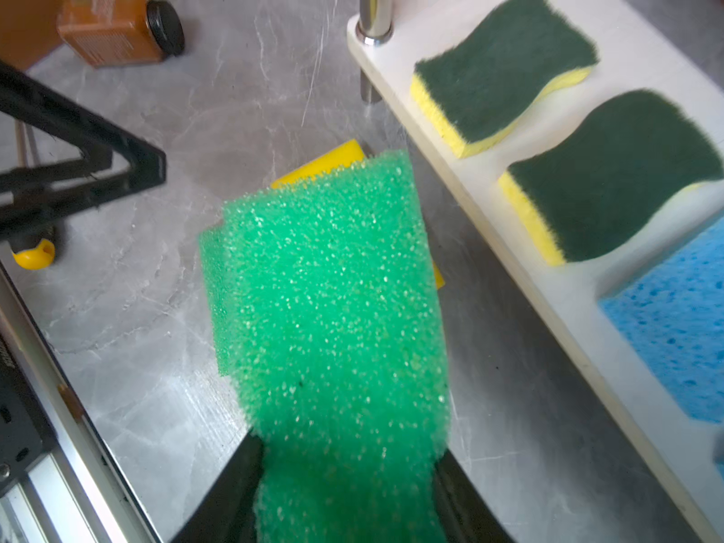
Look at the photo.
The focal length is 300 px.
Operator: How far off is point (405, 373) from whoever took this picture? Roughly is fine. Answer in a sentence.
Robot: Along the camera's viewing axis, point (405, 373) is 0.08 m out.
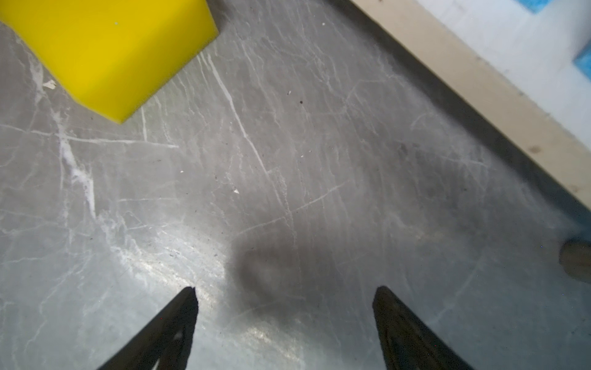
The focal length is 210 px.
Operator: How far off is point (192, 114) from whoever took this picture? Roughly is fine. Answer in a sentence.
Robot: Along the camera's viewing axis, point (192, 114) is 0.13 m out.
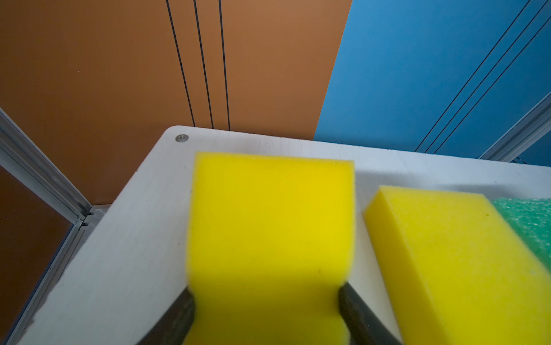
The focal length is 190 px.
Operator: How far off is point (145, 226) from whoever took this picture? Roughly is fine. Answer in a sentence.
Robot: Along the camera's viewing axis, point (145, 226) is 0.13 m out.
